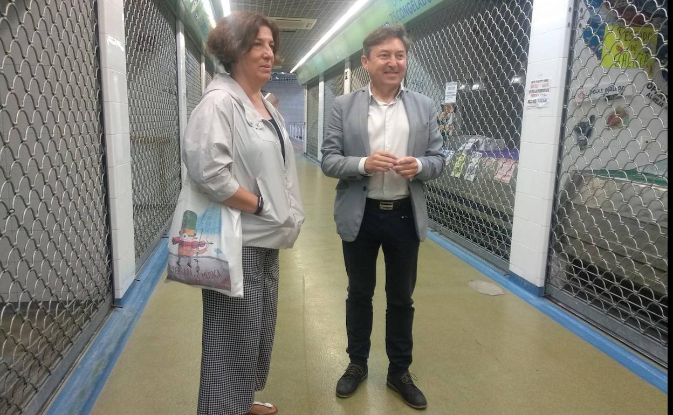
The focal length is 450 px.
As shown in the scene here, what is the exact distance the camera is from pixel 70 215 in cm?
232

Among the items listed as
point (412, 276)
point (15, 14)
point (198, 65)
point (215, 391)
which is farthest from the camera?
point (198, 65)

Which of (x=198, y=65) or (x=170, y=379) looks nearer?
(x=170, y=379)

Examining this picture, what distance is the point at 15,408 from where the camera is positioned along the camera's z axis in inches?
63.1

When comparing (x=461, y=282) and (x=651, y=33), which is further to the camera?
(x=461, y=282)

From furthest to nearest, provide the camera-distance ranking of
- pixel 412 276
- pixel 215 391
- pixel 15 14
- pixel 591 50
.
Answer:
pixel 591 50
pixel 15 14
pixel 412 276
pixel 215 391

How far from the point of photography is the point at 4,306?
5.22ft

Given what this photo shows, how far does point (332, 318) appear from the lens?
2734 millimetres

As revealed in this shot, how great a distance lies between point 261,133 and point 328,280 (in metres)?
2.14

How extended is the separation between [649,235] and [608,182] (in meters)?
0.38

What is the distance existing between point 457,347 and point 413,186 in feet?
3.56

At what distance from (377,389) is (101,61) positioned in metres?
2.17

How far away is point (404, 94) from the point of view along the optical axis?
5.99ft

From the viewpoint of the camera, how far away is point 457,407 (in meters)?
1.89

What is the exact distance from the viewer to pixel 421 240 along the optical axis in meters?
1.81

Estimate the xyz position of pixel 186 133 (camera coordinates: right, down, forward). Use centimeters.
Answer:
(-45, -22, 135)

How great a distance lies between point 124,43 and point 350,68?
21.8 ft

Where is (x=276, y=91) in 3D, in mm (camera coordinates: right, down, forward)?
(-2653, -5149, 20109)

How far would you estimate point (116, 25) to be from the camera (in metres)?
2.54

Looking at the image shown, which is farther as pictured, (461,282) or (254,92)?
(461,282)

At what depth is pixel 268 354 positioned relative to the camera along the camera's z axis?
5.66ft

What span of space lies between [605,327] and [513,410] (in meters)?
1.03

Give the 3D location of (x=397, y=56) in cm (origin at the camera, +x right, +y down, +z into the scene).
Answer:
(23, -57, 171)
